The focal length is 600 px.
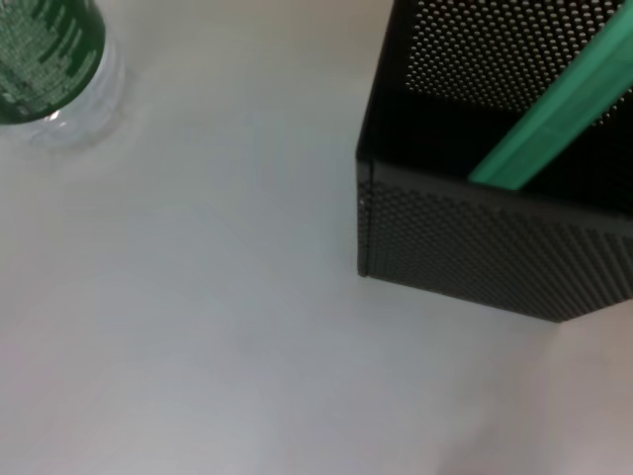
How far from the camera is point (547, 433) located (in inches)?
7.60

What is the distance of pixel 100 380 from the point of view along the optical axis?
8.05 inches

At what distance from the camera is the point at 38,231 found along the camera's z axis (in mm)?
220

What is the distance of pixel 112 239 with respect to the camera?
21.8 cm

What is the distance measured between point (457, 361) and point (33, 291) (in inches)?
5.89

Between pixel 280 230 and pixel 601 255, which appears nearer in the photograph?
pixel 601 255

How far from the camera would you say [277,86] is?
23.1cm

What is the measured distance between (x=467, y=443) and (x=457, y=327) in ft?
0.122

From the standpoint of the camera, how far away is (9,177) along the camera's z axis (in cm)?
22.6

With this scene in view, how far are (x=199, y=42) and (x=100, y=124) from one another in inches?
2.00

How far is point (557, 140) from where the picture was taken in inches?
6.67

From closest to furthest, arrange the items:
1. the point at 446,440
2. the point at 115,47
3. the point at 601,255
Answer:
the point at 601,255 < the point at 446,440 < the point at 115,47

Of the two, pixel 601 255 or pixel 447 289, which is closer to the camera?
pixel 601 255

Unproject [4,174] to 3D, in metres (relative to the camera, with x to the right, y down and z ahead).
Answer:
(-0.119, -0.024, 0.226)

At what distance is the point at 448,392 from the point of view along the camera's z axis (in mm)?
198

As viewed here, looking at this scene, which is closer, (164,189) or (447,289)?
(447,289)

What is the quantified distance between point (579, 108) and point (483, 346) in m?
0.083

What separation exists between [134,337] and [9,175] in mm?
80

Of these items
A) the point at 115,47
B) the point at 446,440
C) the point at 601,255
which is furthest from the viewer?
the point at 115,47

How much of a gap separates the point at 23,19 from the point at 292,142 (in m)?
0.095

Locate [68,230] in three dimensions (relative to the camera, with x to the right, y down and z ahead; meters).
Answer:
(-0.092, -0.003, 0.219)

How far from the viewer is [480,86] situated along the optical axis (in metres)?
0.204

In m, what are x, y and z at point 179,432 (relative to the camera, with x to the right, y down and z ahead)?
(-0.047, 0.064, 0.199)
